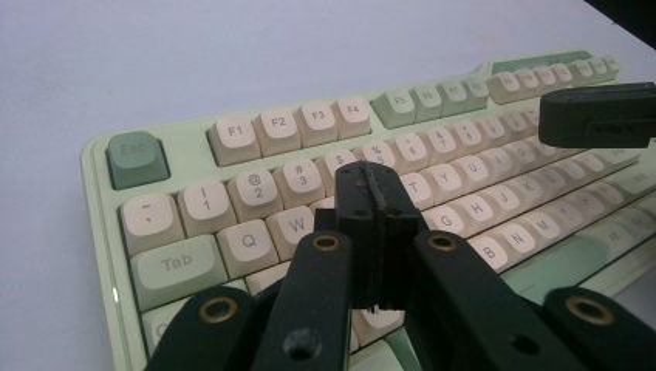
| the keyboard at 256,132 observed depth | 5.6in |
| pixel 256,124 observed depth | 5.6in |
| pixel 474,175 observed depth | 6.3in |
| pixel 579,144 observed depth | 5.8in |
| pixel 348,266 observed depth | 2.5in |
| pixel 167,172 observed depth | 5.1in |
